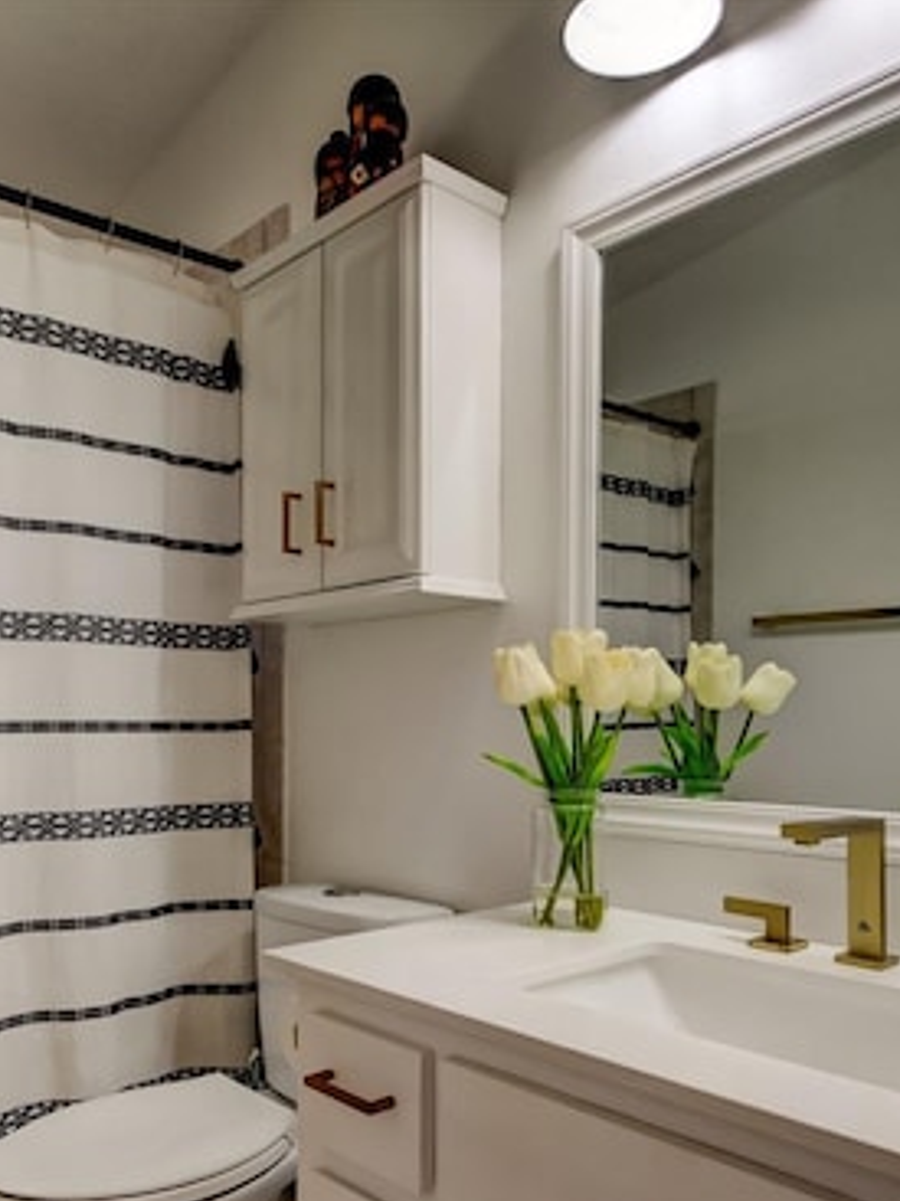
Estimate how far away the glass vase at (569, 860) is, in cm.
126.7
